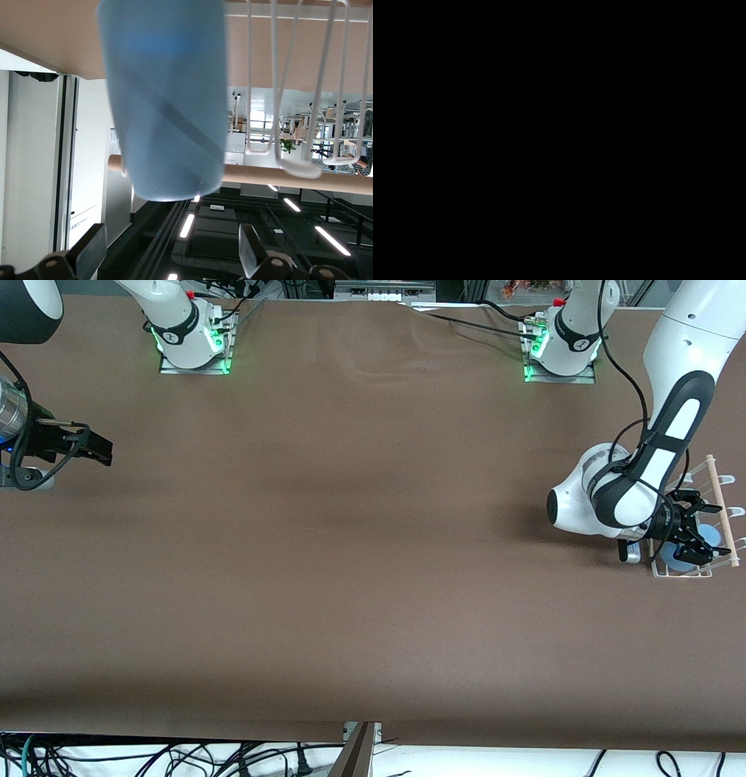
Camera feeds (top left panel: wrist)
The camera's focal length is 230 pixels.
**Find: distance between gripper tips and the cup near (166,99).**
Around 9.9 cm.

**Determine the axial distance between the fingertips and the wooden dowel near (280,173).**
Around 1.0 cm.

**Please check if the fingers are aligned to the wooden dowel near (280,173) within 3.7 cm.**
No.

